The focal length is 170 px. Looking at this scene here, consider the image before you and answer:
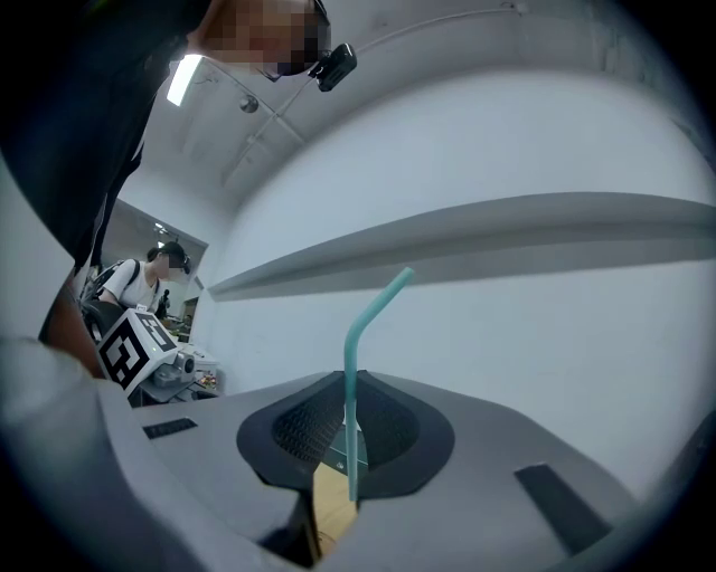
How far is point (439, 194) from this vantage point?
0.424 meters

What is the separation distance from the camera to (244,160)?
165.7 centimetres

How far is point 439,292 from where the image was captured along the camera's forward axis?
495mm

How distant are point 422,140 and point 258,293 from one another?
1.345m

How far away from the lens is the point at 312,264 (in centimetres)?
83.5

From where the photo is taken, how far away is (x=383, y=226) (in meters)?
0.508

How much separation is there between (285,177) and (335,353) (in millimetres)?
1551

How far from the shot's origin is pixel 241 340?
1118 mm

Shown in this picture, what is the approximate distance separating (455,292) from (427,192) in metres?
0.311

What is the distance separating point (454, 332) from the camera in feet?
1.417

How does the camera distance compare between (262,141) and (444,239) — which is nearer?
(444,239)

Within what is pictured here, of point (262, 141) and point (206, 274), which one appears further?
point (206, 274)

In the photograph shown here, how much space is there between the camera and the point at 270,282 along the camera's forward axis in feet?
3.624

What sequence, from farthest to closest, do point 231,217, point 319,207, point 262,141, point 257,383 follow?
point 231,217 > point 262,141 > point 257,383 > point 319,207

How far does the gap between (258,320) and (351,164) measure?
1098 mm

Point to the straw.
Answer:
(350,387)

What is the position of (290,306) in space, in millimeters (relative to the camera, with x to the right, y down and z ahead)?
(-364, 120, 879)

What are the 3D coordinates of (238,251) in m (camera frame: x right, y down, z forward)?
(-1.078, -0.298, 1.345)
